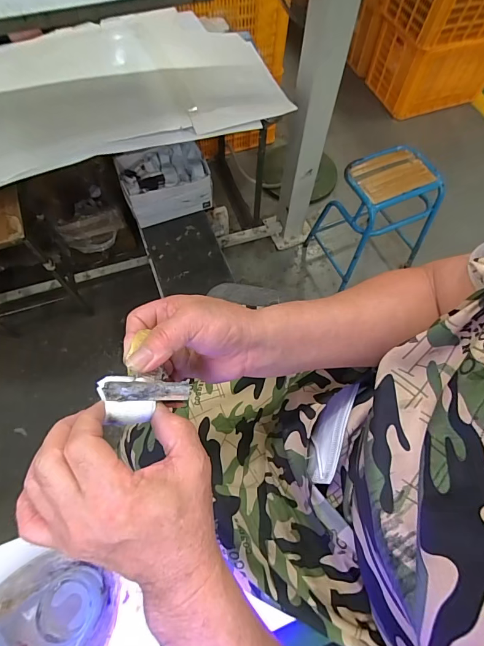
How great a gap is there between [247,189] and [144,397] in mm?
1680

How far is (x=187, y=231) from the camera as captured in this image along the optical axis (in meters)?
1.34

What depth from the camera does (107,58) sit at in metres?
1.27

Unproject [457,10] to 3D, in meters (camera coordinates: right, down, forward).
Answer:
(0.889, -1.289, 1.499)

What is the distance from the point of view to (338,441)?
1.352 feet

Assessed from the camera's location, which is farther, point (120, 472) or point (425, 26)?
point (425, 26)

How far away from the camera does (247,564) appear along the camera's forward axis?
435 millimetres

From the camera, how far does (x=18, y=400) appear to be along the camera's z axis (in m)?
1.39

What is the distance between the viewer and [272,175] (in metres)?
1.79

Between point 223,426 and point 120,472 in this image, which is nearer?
point 120,472

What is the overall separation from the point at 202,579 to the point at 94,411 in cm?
13.2

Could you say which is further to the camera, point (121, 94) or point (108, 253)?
point (108, 253)

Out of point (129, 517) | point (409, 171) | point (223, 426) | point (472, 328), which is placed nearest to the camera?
point (129, 517)

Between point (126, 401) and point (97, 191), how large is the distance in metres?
1.64

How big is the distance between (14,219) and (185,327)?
99.2 cm

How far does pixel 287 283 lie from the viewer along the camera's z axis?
1633 mm

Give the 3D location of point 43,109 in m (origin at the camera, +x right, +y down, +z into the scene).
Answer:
(-0.569, -0.612, 1.041)

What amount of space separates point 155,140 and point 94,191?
78.1 centimetres

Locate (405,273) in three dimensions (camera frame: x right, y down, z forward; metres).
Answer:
(0.182, -0.055, 0.403)

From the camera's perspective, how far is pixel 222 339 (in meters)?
0.30

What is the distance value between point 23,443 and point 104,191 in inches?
43.82

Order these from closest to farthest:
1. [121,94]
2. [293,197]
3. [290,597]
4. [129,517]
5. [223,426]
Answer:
[129,517], [290,597], [223,426], [121,94], [293,197]

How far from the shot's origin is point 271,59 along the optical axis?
1549 millimetres
